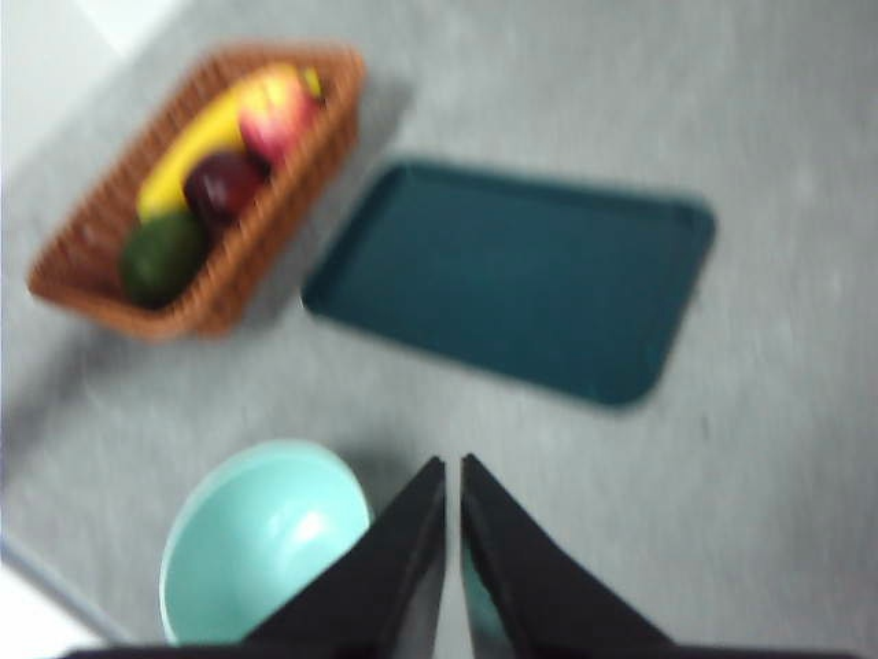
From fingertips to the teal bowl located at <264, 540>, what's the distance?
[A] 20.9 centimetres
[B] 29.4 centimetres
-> [B]
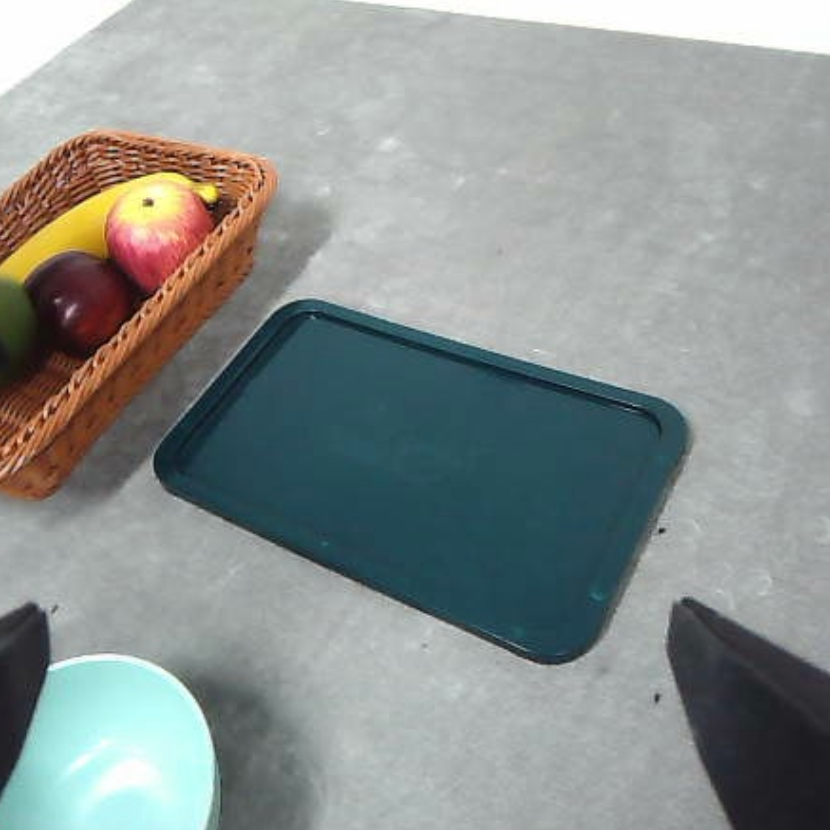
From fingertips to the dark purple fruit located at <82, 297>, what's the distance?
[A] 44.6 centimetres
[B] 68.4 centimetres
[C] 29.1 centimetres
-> [A]
